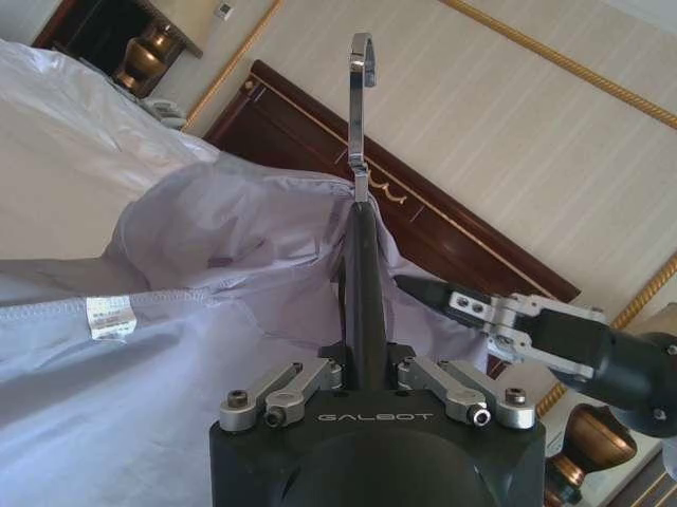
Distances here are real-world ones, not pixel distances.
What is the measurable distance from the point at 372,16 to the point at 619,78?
1.211 m

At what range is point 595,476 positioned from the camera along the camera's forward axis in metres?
1.564

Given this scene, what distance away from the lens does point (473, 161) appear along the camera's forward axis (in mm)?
1920

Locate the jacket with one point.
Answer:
(213, 265)

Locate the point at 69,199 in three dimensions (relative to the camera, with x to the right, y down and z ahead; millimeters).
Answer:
(-392, -87, 598)

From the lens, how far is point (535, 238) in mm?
1794

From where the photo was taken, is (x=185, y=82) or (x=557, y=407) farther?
(x=185, y=82)

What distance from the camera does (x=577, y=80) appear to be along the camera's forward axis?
1.828m

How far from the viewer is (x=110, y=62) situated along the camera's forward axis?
315.3cm

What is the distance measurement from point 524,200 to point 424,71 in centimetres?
80.6

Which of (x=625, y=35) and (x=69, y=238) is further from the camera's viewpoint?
(x=625, y=35)

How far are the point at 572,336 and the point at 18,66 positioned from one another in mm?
1472

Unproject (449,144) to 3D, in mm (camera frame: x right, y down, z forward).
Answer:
(513, -543, 1964)

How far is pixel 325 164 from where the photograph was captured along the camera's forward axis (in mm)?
2088

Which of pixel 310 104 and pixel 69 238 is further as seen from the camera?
pixel 310 104

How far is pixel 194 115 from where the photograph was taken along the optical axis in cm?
242.8

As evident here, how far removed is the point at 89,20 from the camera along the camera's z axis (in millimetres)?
3023

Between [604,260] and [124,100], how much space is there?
191.2cm
